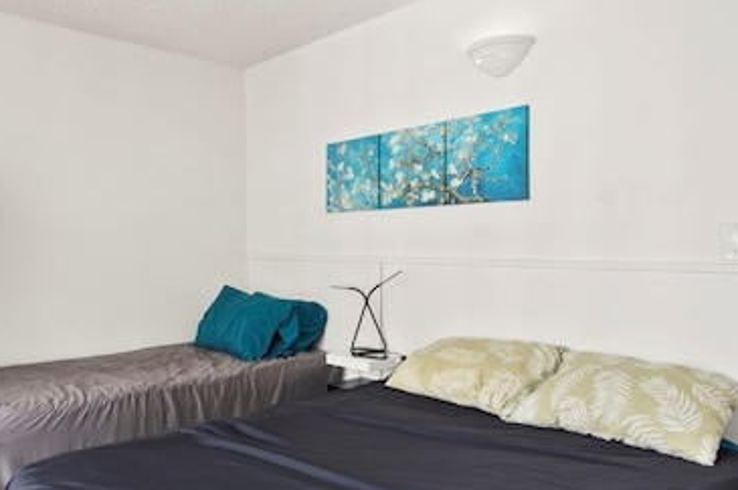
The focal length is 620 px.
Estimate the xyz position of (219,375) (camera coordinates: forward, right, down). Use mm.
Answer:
(3023, -763, 661)

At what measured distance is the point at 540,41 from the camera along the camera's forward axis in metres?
2.87

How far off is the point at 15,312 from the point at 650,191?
10.3ft

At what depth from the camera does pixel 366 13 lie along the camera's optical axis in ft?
11.3

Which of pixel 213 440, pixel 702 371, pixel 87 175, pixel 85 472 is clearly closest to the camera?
pixel 85 472

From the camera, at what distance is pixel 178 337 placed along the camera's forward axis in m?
3.93

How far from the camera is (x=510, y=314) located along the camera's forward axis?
2936 millimetres

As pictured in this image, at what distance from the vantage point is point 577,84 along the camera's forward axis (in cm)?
276

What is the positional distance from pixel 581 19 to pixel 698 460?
1765 mm

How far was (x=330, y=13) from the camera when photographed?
3.40m

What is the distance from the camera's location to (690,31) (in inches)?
97.3

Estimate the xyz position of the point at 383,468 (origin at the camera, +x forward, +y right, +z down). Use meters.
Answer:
(1.81, 0.03, 0.65)

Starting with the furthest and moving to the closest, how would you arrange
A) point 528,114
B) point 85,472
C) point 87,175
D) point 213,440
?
point 87,175 > point 528,114 > point 213,440 > point 85,472

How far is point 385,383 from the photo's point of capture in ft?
9.30

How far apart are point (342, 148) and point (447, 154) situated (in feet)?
2.42

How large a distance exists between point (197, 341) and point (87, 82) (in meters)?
1.72

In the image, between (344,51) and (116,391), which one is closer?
(116,391)

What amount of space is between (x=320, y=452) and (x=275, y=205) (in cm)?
245

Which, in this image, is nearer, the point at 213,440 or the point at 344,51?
the point at 213,440

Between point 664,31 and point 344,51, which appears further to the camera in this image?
point 344,51

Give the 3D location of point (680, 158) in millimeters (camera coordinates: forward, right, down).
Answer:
(2494, 1130, -314)

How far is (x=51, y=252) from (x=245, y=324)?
3.92 ft

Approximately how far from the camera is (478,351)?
2.72m
